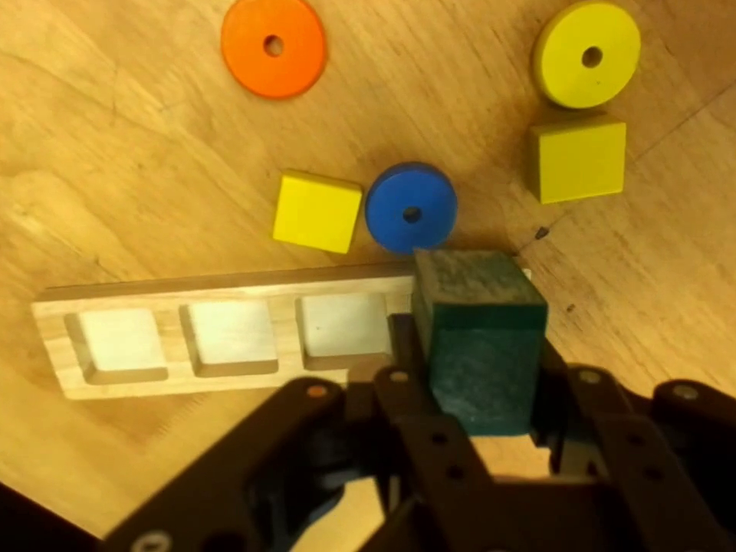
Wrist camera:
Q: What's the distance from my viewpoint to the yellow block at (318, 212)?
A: 22.8 cm
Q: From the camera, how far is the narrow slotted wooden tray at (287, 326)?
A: 25.0 cm
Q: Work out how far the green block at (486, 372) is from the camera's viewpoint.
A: 14.0 cm
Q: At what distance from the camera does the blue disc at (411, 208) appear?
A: 23.4 cm
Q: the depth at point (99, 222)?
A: 23.8 cm
